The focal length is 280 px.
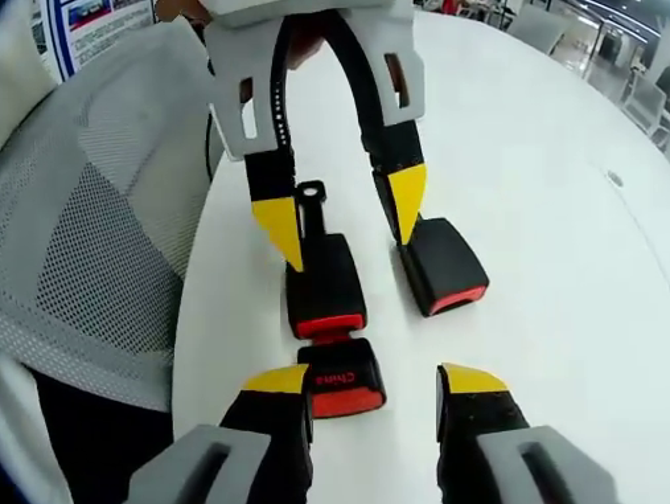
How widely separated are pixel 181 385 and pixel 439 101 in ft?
1.645

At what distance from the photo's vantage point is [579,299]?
7.91 inches

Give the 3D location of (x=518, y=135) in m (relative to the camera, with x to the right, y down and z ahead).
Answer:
(0.288, -0.187, 0.347)

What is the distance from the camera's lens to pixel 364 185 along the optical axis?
0.289 meters

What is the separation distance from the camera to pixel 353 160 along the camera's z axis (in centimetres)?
31.5

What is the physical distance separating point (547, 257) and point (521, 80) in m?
0.535

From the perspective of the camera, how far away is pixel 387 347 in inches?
7.60

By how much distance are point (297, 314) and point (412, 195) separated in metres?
0.101

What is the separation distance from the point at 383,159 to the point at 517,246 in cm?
19.7

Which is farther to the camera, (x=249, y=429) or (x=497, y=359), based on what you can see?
(x=497, y=359)

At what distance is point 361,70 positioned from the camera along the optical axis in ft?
0.362

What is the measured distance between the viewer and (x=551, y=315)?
19.5 cm

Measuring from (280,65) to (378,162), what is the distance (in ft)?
0.227

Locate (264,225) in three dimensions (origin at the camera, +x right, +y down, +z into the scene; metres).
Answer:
(-0.036, -0.013, 0.139)

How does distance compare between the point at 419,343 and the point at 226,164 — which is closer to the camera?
the point at 419,343

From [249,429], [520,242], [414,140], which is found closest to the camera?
[249,429]

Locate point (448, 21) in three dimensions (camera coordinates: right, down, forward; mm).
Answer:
(447, -972, 803)

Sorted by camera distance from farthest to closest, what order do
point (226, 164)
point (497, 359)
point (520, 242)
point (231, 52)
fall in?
1. point (226, 164)
2. point (520, 242)
3. point (497, 359)
4. point (231, 52)

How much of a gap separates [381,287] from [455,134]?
0.867 feet

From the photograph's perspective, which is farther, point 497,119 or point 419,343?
point 497,119

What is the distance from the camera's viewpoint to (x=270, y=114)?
0.360 ft

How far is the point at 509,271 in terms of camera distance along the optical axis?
0.225 meters

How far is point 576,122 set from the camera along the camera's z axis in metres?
0.393
